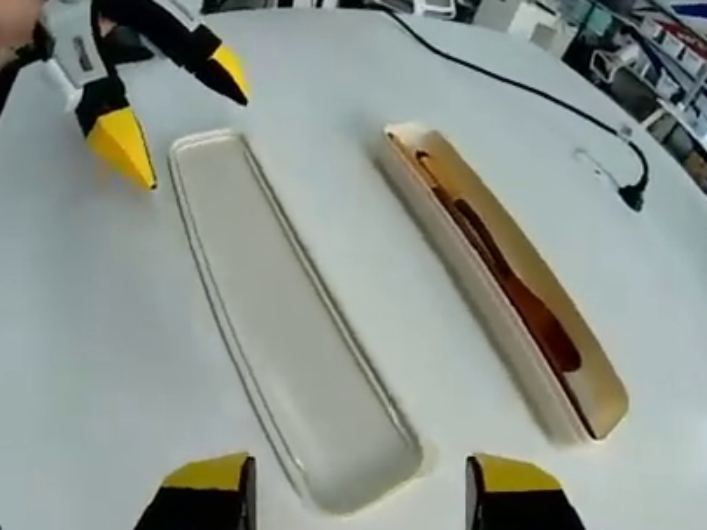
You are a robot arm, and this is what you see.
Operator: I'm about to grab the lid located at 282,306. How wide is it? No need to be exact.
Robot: 6 cm or so.
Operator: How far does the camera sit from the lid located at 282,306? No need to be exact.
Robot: The lid located at 282,306 sits about 18 cm away.
